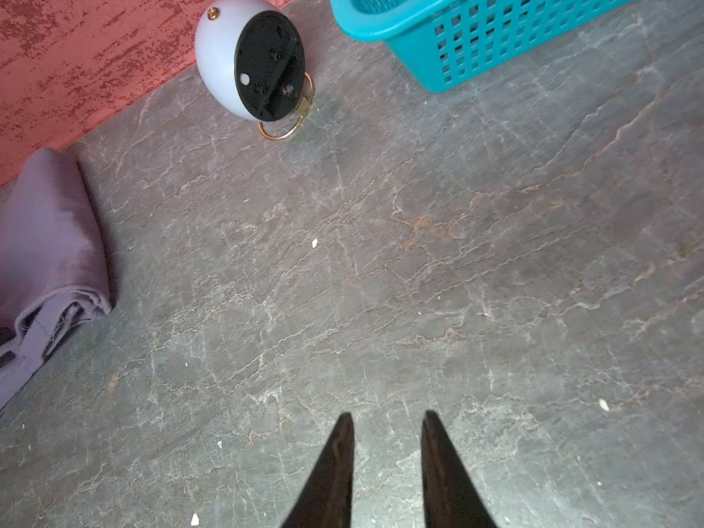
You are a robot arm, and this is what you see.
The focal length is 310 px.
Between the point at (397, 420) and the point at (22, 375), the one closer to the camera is the point at (397, 420).
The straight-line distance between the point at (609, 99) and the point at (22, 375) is 26.5 inches.
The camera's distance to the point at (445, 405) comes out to 8.3 inches.
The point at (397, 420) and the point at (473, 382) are 2.4 inches apart.
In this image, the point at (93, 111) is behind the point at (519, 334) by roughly 12.3 inches.
